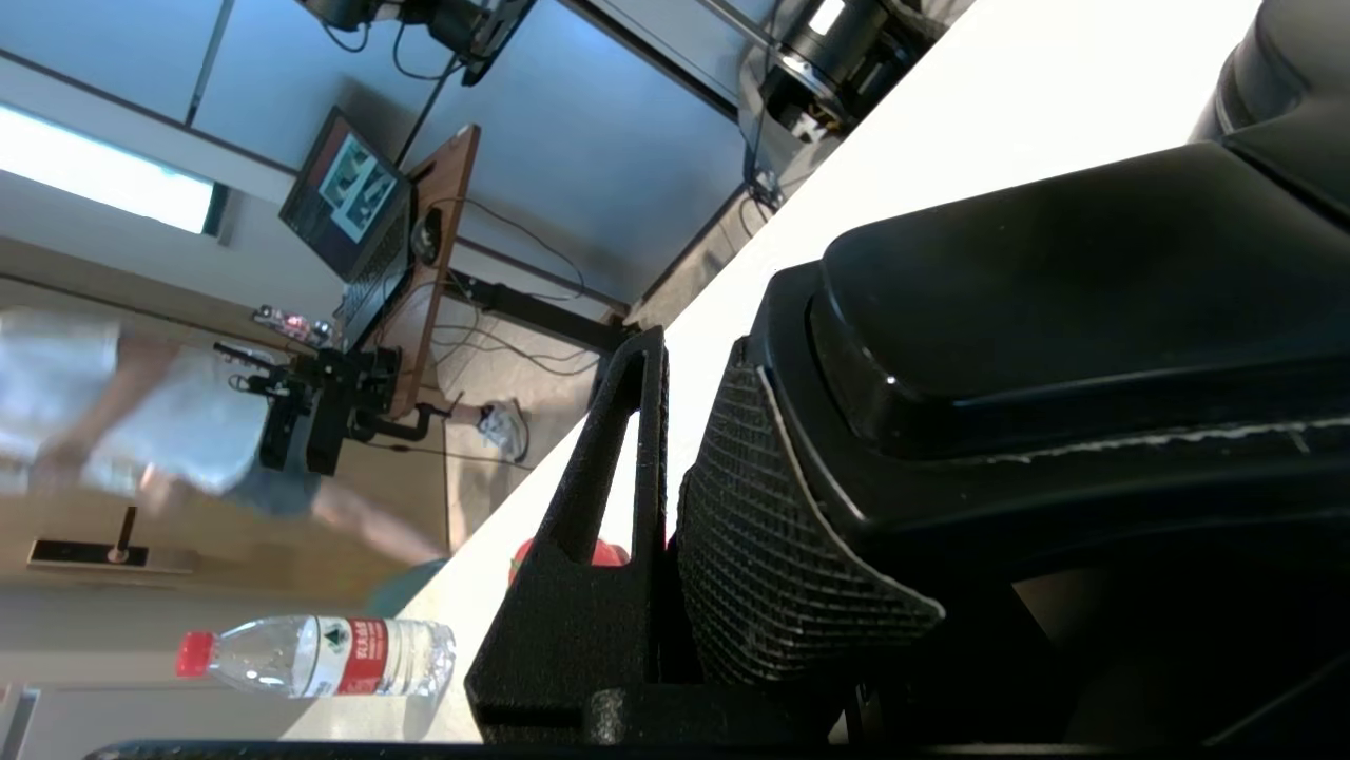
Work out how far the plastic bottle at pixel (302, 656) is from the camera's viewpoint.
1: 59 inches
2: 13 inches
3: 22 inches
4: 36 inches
3: 22 inches
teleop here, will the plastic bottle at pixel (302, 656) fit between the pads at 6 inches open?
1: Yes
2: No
1: Yes
